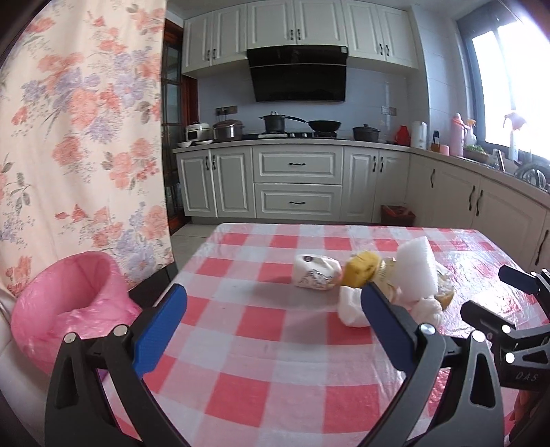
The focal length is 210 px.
Input: If a card slides sideways across the lens and the printed white wrapper is still visible after the white foam block at x=414, y=270 is hidden, which side did the card come from, left or right?
Output: Right.
Input: Horizontally speaking, is the white foam block at x=414, y=270 between the printed white wrapper and the left edge of the image?
Output: No.
